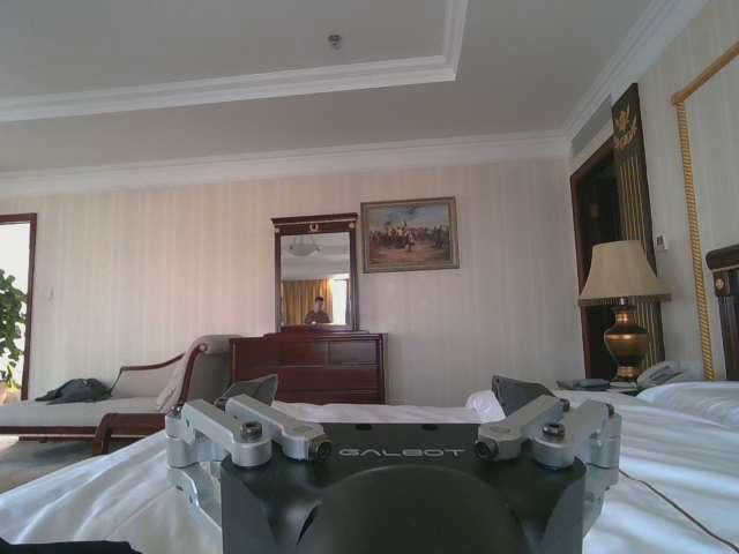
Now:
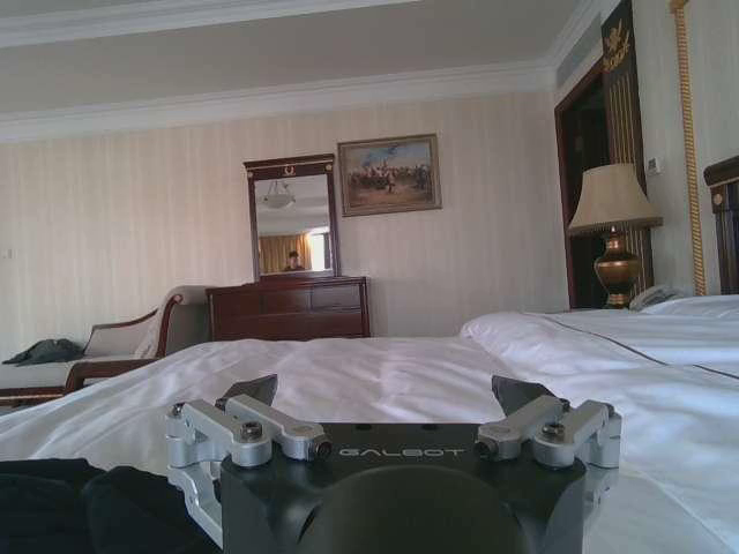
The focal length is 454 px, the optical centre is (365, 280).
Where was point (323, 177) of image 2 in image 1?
[346, 234]
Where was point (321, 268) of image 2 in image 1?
[341, 321]
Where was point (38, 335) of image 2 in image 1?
[70, 373]
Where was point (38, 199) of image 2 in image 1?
[81, 245]
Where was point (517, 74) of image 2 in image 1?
[534, 143]
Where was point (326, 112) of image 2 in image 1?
[351, 174]
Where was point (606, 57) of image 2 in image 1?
[616, 136]
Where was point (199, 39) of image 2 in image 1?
[237, 111]
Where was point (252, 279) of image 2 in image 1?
[273, 330]
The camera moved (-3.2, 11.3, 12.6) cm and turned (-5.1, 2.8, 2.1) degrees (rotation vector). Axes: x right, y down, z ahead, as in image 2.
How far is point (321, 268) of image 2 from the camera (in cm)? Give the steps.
In image 1: (341, 321)
Lens distortion: small
With the camera's turn undone = (341, 321) rotated by (5.1, -2.8, -2.1) degrees = (320, 282)
Shift in y = 282 - 268 = 14 px
Pixels from centre = 282 - 280 = 2 px
Depth = (focal length * move down - pixels from centre * move ahead) / shift = (454 * 11.3 - 2 * 12.6) / 14 = (5130.2 - 25.2) / 14 = 5105 / 14 = 364.6 cm
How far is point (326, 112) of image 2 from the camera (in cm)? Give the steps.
In image 1: (351, 174)
Lens distortion: small
With the camera's turn undone = (351, 174) rotated by (5.1, -2.8, -2.1) degrees = (323, 131)
Shift in y = 131 - 112 = 19 px
Pixels from centre = 131 - 280 = -149 px
Depth = (focal length * move down - pixels from centre * move ahead) / shift = (454 * 11.3 - (-149) * 12.6) / 19 = (5130.2 - (-1877.4)) / 19 = 7007.6 / 19 = 368.8 cm
